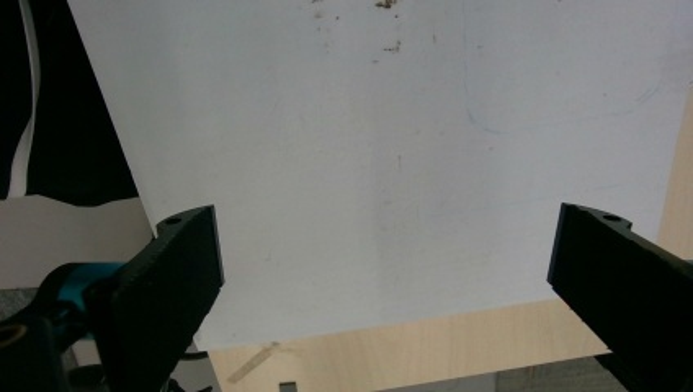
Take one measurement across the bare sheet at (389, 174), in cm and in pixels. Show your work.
Physical span ≈ 50.5 cm
Edges: (133, 174), (667, 174)
Apparent span = 667 − 133 = 534 px
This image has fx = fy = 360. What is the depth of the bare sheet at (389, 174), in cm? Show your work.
Depth = focal length × physical span / apparent span = 360 × 50.5 / 534 = 34.0 cm
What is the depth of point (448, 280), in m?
0.37
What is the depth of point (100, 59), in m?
0.28
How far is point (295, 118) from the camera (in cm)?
30.3
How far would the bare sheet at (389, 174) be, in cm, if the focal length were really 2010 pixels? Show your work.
Depth = focal length × physical span / apparent span = 2010 × 50.5 / 534 = 190.1 cm
